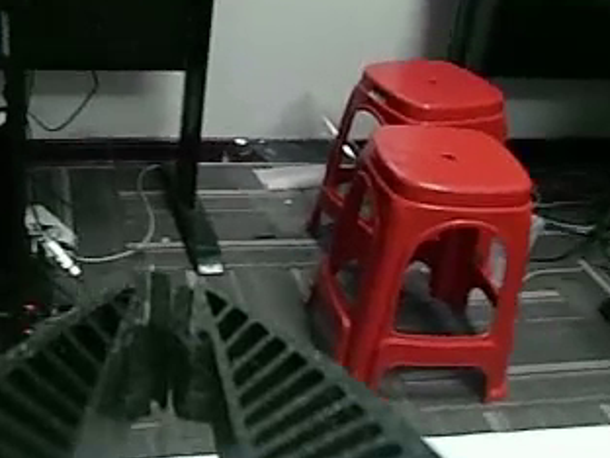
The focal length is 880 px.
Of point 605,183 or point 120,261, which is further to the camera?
point 605,183

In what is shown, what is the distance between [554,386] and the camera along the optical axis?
1.86 meters

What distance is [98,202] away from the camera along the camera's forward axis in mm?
2141

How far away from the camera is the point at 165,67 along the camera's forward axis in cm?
197.7

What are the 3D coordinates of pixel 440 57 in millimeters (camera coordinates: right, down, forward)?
(373, -472, 2446)

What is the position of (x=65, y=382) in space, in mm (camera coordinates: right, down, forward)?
(-29, 18, 105)

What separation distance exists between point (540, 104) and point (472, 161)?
3.035ft

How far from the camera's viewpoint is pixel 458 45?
2287mm

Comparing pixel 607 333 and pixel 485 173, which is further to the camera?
pixel 607 333

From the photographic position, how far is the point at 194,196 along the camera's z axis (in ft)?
6.94

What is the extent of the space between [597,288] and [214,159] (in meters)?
1.02

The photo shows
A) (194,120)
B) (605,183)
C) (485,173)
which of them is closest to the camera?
(485,173)

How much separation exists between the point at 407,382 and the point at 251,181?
78.3cm

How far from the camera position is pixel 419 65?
6.783ft

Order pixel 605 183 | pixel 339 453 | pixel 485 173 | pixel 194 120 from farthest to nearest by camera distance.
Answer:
1. pixel 605 183
2. pixel 194 120
3. pixel 485 173
4. pixel 339 453

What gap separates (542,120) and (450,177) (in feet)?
3.39

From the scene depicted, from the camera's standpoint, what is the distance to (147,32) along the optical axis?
1898 mm

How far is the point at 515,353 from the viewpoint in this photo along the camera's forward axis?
193.0cm

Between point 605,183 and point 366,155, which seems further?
point 605,183

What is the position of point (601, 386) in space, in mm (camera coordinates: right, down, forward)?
(594, 314, 1885)

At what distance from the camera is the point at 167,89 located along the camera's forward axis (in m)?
2.25

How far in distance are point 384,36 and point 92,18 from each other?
847mm

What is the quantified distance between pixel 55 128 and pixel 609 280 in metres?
1.43
